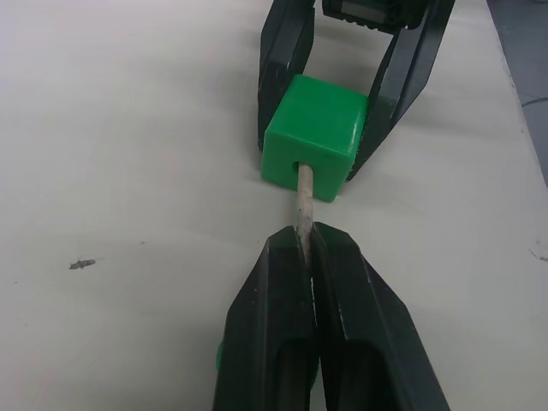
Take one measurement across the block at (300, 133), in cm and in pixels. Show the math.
Actual size ≈ 3.0 cm
Opposite edges: (270, 123), (356, 151)
Apparent size = √((356 − 270)² + (151 − 123)²) = 90 px
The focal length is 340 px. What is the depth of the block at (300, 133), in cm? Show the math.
Depth = focal length × actual size / apparent size = 340 × 3.0 / 90 = 11.3 cm
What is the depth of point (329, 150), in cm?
11.0
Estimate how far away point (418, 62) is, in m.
0.12
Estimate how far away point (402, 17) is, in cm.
12.4
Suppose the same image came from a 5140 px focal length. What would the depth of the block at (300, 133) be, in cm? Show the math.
Depth = focal length × actual size / apparent size = 5140 × 3.0 / 90 = 171.3 cm
